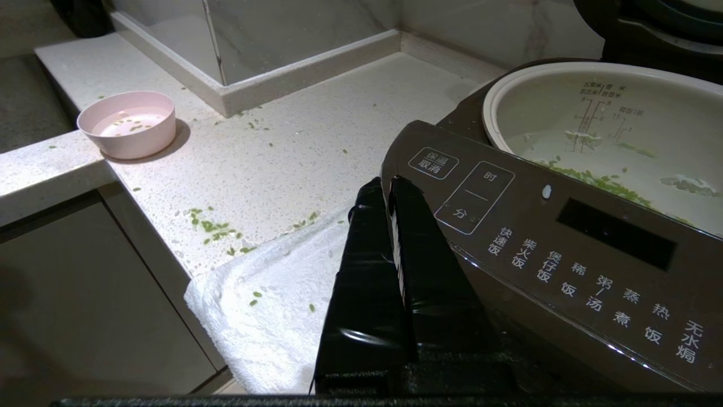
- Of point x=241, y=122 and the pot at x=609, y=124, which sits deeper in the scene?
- point x=241, y=122
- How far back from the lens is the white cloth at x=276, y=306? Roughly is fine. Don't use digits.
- thirty-four centimetres
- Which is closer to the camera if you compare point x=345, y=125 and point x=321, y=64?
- point x=345, y=125
